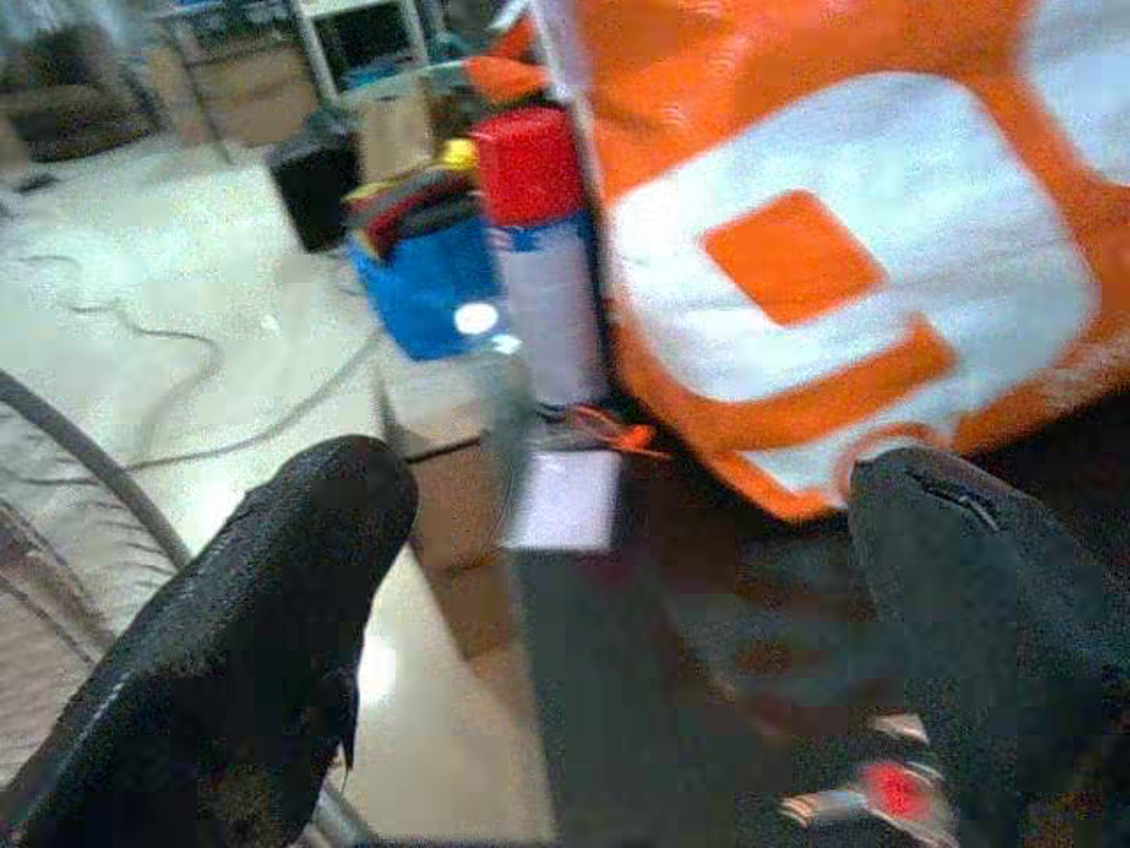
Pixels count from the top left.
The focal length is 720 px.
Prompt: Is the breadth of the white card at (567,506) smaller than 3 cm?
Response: No.

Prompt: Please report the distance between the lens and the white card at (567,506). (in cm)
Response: 43.9 cm.

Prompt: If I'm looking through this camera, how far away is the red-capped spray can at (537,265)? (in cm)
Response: 43.3 cm.

